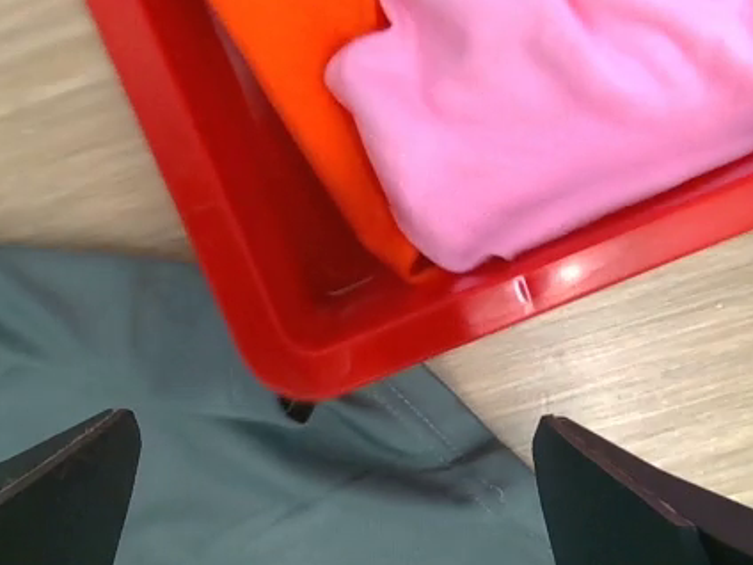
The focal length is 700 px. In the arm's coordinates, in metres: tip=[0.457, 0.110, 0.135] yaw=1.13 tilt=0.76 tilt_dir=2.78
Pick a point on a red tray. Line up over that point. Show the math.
Red tray: pixel (324, 322)
Spot straight below the gripper: (342, 400)
Offset right in the picture ≈ -0.008 m
Offset up in the picture ≈ 0.019 m
Picture right, in the arm's axes = (cos(yaw), sin(yaw)) = (cos(1.13), sin(1.13)) = (0.427, 0.904)
Picture up, in the arm's axes = (-sin(yaw), cos(yaw)) = (-0.904, 0.427)
Move = offset right · picture right + offset up · picture up = -0.008 · (0.427, 0.904) + 0.019 · (-0.904, 0.427) = (-0.021, 0.001) m
Target = tip + move = (0.457, 0.110) + (-0.021, 0.001) = (0.436, 0.111) m
Length of the move = √((-0.021)² + 0.001²) = 0.021 m
Lined up before the move (within 0.02 m)? 0.021 ≥ 0.02, so no
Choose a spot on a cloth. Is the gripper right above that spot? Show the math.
Cloth: pixel (563, 68)
Spot straight below the gripper: (342, 400)
Offset right in the picture ≈ 0.059 m
Offset up in the picture ≈ 0.091 m
Picture right, in the arm's axes = (cos(yaw), sin(yaw)) = (cos(1.13), sin(1.13)) = (0.427, 0.904)
Picture up, in the arm's axes = (-sin(yaw), cos(yaw)) = (-0.904, 0.427)
Move = offset right · picture right + offset up · picture up = 0.059 · (0.427, 0.904) + 0.091 · (-0.904, 0.427) = (-0.057, 0.092) m
Target = tip + move = (0.457, 0.110) + (-0.057, 0.092) = (0.400, 0.202) m
Length of the move = √((-0.057)² + 0.092²) = 0.108 m
Lined up (within 0.02 m)? 0.108 ≥ 0.02, so no
